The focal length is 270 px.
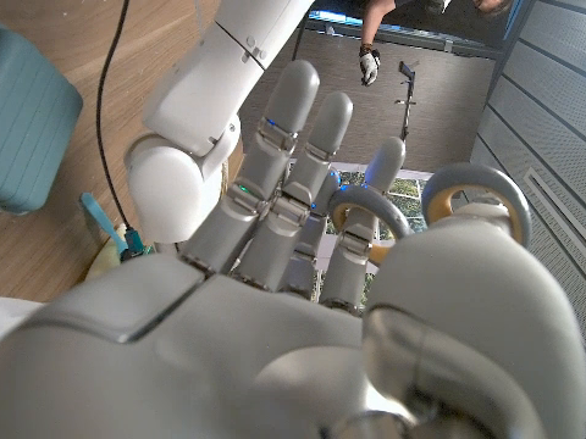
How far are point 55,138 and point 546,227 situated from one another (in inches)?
73.47

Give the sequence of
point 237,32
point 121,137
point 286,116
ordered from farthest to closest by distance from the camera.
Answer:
point 121,137, point 237,32, point 286,116

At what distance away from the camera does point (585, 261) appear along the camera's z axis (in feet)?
3.449

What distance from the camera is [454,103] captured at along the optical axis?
1943 mm

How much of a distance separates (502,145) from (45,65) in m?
2.230

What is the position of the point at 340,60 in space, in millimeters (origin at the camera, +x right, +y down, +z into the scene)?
(344, -1045, 1933)

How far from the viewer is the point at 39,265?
319 millimetres

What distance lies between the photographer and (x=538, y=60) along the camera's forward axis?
4.780 ft

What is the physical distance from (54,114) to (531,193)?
1.962 metres

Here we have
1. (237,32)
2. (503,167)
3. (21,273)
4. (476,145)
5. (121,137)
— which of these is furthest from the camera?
(476,145)

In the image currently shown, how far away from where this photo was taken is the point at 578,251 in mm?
1088

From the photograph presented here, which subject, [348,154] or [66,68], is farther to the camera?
[348,154]

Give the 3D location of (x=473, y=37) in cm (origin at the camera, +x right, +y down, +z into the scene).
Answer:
(126.4, -118.6, 177.0)

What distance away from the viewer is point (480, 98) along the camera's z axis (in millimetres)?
1912

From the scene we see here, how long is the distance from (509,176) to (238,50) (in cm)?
199.3

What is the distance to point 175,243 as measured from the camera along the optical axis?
34.3cm

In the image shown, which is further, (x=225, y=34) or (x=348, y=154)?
(x=348, y=154)

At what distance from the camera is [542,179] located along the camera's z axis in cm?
133.5

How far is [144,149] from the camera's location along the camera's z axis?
0.967ft

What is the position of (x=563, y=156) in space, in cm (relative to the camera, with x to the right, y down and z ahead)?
(140.1, -30.5, 122.2)

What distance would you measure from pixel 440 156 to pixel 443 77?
21.29 inches

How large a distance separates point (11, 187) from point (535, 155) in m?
2.036

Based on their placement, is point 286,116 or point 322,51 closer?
point 286,116
